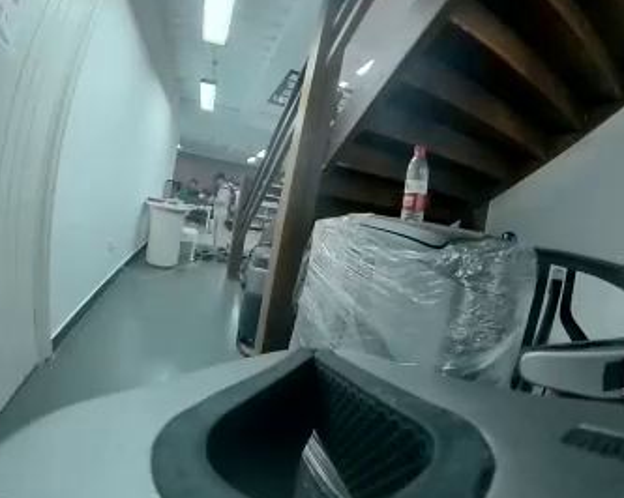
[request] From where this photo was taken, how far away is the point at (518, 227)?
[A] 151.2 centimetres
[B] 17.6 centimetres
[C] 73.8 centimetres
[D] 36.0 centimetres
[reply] [A] 151.2 centimetres
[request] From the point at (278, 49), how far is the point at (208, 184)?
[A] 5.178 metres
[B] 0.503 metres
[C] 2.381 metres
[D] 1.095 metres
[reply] [C] 2.381 metres
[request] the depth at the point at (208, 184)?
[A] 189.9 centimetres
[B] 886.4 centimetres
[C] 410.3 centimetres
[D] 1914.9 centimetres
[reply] [C] 410.3 centimetres
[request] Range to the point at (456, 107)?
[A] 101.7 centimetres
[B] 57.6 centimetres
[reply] [A] 101.7 centimetres
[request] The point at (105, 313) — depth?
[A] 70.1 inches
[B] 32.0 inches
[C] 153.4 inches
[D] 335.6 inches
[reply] [A] 70.1 inches
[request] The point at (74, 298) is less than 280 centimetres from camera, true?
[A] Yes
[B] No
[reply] [A] Yes
